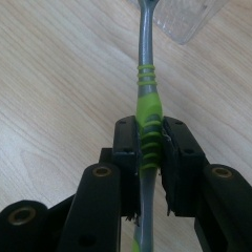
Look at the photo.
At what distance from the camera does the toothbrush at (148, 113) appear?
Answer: 9.5 centimeters
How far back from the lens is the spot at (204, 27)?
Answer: 19.4 centimeters
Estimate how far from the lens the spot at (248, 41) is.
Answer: 19.4 centimeters
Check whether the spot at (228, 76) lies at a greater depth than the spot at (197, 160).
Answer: yes
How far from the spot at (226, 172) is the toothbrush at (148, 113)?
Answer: 3.8 centimeters
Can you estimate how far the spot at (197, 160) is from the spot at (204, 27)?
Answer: 15.8 centimeters
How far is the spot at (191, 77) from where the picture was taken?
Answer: 18.7 centimeters
